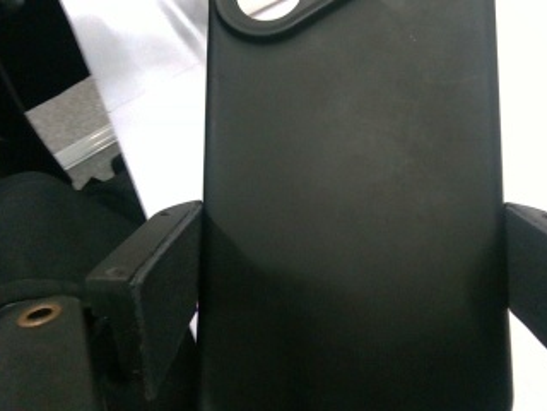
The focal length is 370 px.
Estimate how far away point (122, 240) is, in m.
0.278
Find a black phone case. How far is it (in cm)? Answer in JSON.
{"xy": [354, 283], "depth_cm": 7.9}
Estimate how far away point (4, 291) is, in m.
0.212
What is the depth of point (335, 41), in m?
0.083
